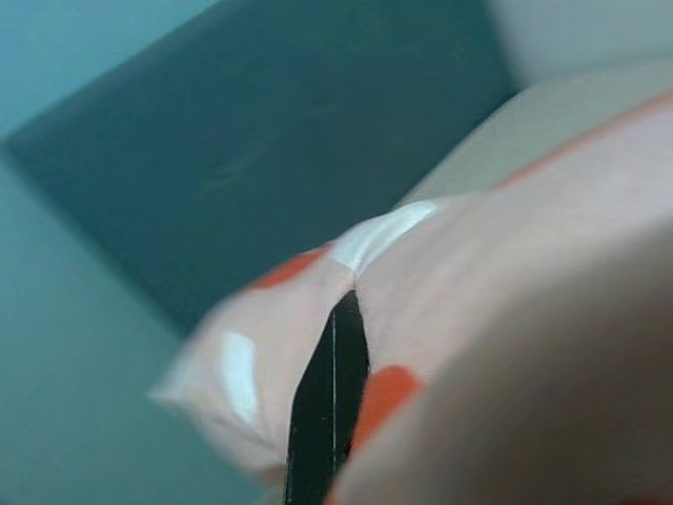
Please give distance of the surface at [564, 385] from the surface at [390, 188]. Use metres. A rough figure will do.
around 0.78 metres

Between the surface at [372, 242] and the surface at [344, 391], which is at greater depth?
the surface at [372, 242]

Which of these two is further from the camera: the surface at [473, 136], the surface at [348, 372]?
the surface at [473, 136]

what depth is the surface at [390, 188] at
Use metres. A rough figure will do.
around 0.84 metres

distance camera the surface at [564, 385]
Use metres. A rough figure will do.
around 0.08 metres

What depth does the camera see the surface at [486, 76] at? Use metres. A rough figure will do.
around 0.91 metres

